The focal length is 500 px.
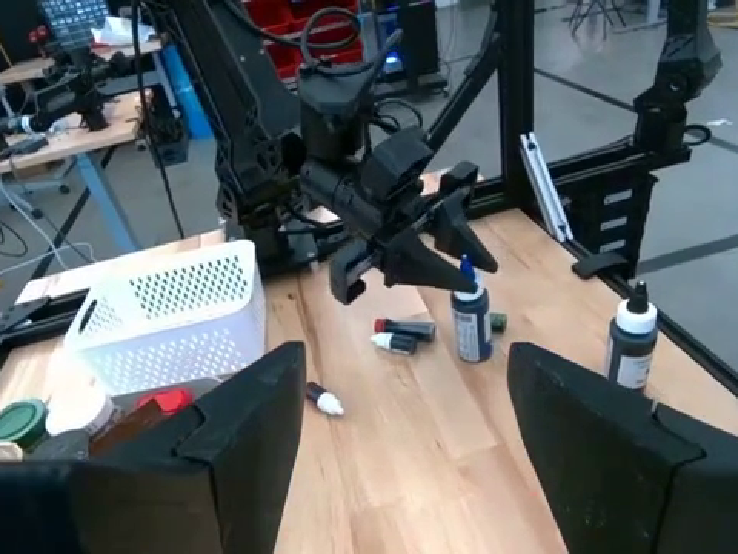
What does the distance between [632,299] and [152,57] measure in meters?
3.861

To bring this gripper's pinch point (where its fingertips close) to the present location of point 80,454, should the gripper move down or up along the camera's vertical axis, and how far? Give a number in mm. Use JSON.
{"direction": "down", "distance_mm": 99}

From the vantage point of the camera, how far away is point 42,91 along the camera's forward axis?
1672mm

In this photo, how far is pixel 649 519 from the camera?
0.062 meters

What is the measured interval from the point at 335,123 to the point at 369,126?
0.120 feet

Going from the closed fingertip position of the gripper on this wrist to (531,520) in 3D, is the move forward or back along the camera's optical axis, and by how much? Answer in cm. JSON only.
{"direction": "forward", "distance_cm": 25.0}

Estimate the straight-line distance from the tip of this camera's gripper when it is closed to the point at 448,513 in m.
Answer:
0.312

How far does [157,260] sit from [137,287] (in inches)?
1.55

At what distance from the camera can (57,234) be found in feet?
9.769

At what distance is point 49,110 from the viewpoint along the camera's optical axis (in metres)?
1.670

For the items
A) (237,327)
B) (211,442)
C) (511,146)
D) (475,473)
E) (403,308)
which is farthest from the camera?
(511,146)

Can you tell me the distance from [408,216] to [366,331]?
17.1 cm

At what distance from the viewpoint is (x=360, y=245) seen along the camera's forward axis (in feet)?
1.373

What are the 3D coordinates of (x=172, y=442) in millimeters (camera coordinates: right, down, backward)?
(-25, 21, -64)

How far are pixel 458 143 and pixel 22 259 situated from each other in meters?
2.628

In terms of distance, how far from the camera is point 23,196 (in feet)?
10.972

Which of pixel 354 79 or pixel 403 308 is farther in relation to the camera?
pixel 403 308

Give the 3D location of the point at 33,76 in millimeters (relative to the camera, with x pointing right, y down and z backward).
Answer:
(-2195, -1310, -3213)

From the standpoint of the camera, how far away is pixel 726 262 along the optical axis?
1800 mm

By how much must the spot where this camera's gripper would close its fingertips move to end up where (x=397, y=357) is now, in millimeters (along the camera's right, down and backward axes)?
(20, 64, -409)

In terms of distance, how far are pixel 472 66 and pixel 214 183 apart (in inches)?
112.51

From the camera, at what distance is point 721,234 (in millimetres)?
1942

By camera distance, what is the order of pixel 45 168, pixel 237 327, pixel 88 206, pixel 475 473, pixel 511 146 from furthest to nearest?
pixel 45 168 → pixel 88 206 → pixel 511 146 → pixel 237 327 → pixel 475 473

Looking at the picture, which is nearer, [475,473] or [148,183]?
[475,473]

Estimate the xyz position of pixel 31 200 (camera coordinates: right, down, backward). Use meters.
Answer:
(-2.422, -0.545, -3.527)

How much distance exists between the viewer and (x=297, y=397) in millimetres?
96

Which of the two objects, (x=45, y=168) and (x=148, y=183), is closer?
(x=148, y=183)
